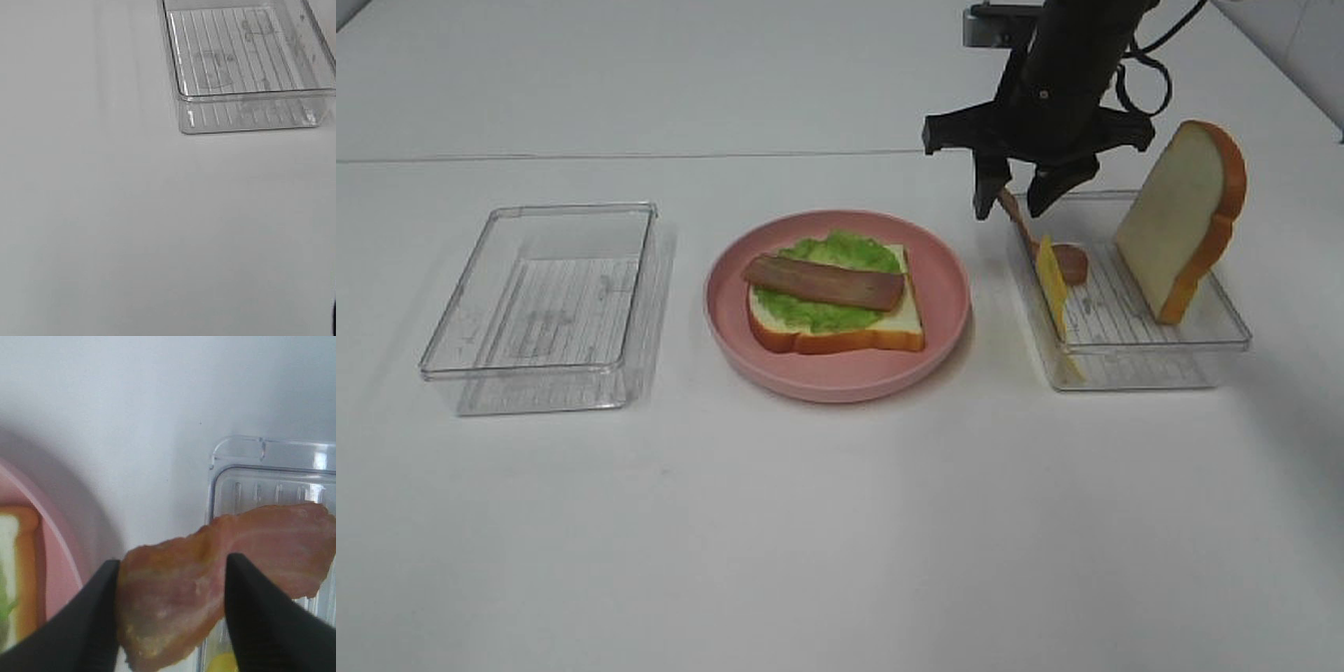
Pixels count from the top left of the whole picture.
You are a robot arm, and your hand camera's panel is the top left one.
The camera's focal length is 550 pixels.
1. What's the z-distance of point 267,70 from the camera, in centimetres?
53.5cm
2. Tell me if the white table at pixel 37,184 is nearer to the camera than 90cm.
yes
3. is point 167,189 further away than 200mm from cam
yes
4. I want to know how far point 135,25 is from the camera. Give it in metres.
0.569m
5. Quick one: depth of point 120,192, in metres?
0.438m
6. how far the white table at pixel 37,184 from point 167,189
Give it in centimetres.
10.4cm
